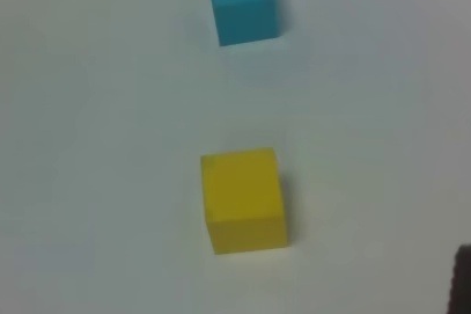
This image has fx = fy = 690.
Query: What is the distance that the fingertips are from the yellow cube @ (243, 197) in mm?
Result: 229 mm
